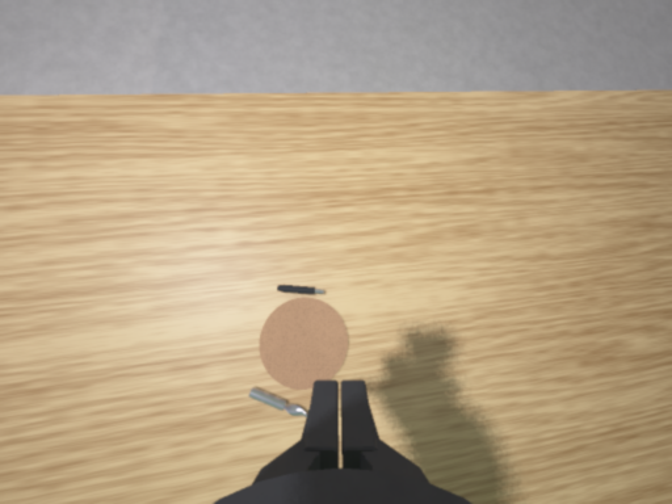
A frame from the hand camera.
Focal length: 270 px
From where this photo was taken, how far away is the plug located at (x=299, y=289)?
About 0.290 m.

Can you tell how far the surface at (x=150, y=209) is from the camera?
About 0.296 m.

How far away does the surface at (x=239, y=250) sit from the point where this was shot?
About 0.299 m.

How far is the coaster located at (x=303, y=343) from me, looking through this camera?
About 0.284 m.

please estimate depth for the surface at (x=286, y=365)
About 0.277 m.

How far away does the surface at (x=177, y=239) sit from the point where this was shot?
About 0.293 m.

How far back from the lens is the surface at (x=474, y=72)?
About 1.481 m.

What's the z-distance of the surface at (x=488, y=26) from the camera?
About 1.564 m.

